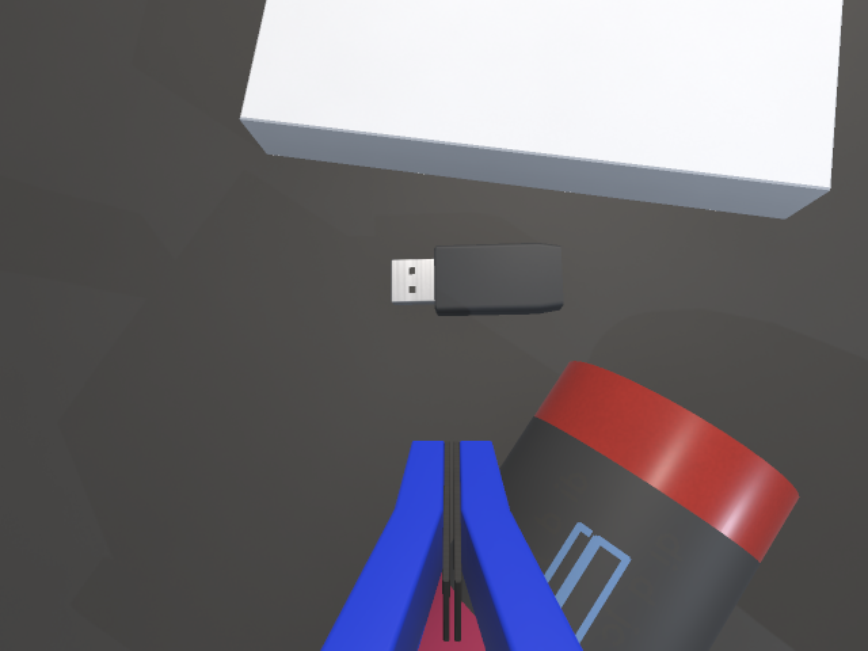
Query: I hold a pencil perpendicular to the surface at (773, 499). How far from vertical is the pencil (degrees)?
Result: 36
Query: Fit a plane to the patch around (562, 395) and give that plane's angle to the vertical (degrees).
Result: 19
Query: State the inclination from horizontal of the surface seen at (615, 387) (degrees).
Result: 44
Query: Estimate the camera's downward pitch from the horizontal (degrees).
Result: 80
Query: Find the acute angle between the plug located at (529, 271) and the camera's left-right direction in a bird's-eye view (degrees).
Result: 1
